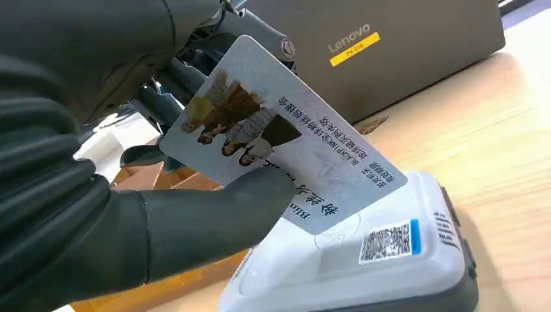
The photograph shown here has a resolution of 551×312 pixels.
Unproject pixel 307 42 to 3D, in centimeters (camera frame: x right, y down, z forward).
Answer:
(3.7, -15.7, 38.0)

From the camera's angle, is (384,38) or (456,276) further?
(384,38)

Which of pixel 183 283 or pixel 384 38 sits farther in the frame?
pixel 384 38

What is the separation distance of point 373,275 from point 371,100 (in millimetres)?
351

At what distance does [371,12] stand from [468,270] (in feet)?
1.129

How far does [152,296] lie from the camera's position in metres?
0.262

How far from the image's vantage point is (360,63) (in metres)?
0.390

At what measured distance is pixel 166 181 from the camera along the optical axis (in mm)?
297

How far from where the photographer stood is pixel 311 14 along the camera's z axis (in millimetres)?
360

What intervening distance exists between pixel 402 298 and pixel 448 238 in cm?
3.2

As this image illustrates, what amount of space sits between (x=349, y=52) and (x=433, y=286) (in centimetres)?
34.7

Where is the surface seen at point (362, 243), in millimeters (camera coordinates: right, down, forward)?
(39, 40, 131)

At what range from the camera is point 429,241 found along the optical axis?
0.111 m

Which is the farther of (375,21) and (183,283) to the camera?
(375,21)

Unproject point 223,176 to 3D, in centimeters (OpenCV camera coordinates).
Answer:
(-2.9, 1.0, 14.3)

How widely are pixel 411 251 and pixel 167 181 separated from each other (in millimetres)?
256

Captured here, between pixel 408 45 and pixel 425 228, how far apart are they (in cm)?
33.2

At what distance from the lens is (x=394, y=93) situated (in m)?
0.411

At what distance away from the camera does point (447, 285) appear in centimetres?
9.5

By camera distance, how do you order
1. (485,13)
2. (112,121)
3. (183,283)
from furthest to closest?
1. (112,121)
2. (485,13)
3. (183,283)

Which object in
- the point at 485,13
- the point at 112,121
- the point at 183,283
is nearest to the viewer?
the point at 183,283

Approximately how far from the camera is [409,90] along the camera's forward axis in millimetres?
407

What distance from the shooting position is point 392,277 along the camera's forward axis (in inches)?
4.15
